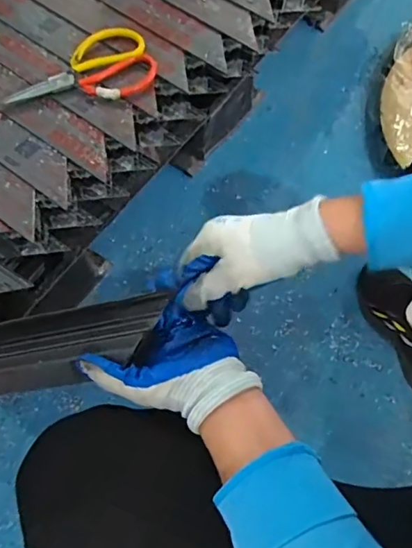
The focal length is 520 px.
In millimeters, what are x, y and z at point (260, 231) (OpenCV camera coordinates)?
(45, -35, 426)

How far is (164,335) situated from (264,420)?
0.429ft

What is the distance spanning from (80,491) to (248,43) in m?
0.60

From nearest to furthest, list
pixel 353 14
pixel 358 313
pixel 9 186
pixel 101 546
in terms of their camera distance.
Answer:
pixel 101 546
pixel 9 186
pixel 358 313
pixel 353 14

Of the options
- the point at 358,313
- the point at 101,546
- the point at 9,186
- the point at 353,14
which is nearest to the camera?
the point at 101,546

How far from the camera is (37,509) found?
38.9 centimetres

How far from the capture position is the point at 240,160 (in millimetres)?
953

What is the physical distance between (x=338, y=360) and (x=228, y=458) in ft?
1.59

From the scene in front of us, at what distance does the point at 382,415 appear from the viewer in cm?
77.8

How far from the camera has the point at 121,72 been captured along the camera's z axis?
2.241ft

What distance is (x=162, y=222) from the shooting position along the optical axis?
3.015 ft

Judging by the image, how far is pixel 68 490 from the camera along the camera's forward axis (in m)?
0.41

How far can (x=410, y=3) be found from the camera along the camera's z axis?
44.79 inches

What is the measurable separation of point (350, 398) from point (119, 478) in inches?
18.58

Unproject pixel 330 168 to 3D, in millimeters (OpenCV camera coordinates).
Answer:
(229, -195, 955)

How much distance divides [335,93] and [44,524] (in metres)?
0.90

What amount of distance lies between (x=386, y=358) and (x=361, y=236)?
18.64 inches

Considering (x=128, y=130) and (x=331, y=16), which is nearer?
(x=128, y=130)

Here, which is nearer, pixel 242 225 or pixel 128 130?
pixel 242 225

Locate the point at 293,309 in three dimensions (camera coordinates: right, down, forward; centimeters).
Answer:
(14.3, 5.7, 84.2)

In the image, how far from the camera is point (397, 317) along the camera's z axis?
2.490ft

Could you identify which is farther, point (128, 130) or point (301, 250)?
point (128, 130)

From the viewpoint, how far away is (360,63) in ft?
3.42
